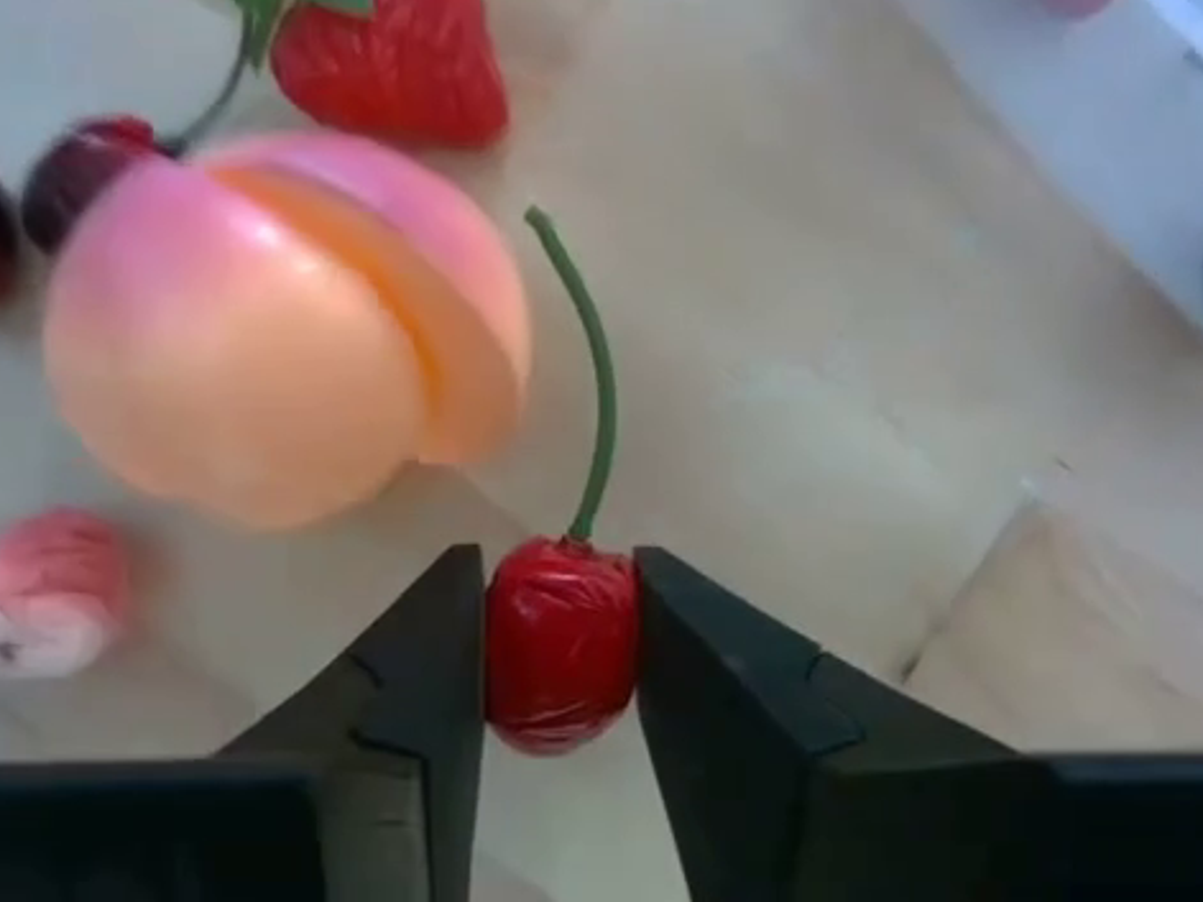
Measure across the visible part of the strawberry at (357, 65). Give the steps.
Real size ≈ 3.2 cm
Endpoints: (269, 65), (496, 65)
Apparent size = 496 - 269 = 227 px
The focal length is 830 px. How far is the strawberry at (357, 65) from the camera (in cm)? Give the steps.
Depth = focal length · real size / apparent size = 830 · 3.2 / 227 = 11.7 cm
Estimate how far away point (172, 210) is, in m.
0.092
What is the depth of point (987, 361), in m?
0.126
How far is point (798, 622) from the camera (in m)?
0.128
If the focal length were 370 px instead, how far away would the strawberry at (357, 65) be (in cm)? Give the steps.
Depth = focal length · real size / apparent size = 370 · 3.2 / 227 = 5.2 cm
